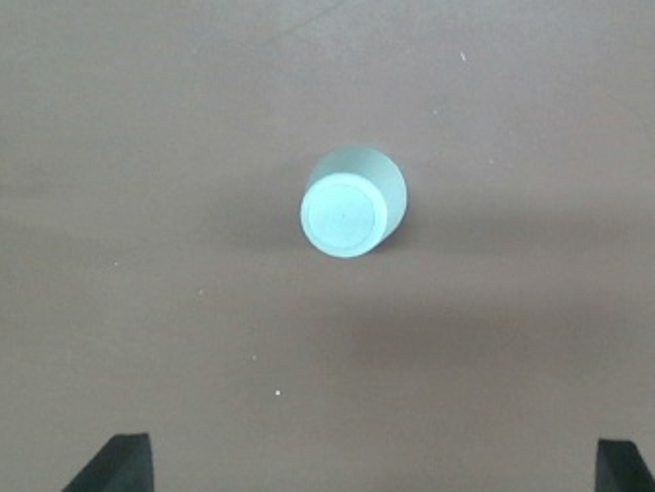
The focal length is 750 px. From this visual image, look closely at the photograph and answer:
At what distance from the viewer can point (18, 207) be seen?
2.009 feet

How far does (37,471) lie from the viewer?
66.2 cm

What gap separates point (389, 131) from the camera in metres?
0.556

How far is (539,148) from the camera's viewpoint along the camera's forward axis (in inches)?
21.32

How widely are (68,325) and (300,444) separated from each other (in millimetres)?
205

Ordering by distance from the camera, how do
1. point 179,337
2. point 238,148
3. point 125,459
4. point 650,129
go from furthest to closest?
1. point 179,337
2. point 238,148
3. point 650,129
4. point 125,459

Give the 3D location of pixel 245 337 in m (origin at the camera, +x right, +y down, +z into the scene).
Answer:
(-0.062, 0.070, 0.610)

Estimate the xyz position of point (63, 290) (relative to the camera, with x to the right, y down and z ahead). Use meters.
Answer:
(-0.203, 0.033, 0.623)

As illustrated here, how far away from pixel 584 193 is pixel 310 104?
0.707ft

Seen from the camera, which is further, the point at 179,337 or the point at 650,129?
the point at 179,337

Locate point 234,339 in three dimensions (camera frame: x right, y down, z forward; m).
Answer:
(-0.071, 0.072, 0.612)

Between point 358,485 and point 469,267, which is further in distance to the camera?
point 358,485

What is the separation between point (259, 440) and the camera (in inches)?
24.73

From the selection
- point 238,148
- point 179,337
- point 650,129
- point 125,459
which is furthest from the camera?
point 179,337

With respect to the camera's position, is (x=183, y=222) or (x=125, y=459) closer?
(x=125, y=459)

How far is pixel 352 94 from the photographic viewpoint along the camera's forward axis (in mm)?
553

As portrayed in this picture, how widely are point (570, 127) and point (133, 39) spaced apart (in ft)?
1.083

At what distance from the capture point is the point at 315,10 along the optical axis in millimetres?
543

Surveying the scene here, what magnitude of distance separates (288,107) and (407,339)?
19.9cm

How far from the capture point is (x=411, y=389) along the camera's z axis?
0.600 meters

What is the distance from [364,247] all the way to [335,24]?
0.561ft

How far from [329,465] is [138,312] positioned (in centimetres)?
19.4

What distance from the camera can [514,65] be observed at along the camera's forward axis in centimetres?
53.0
